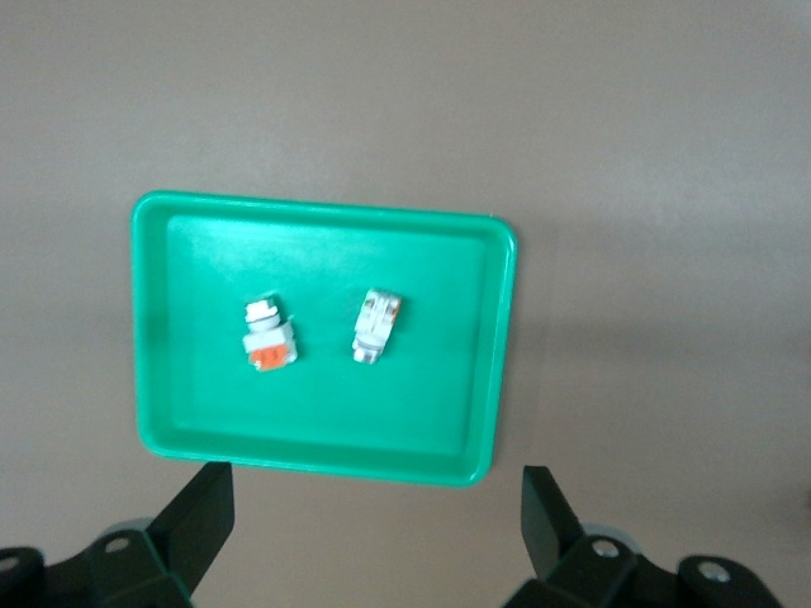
How far away along the pointing direction is the green tray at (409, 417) from the gripper fingertips (centimetres)? Tell me briefly.
Roughly 31.0 cm.

How much do the fingers need to go left or right to get in line with the green tray (centimetres)? Tell me briefly.
Best guess: 1.0 cm right.

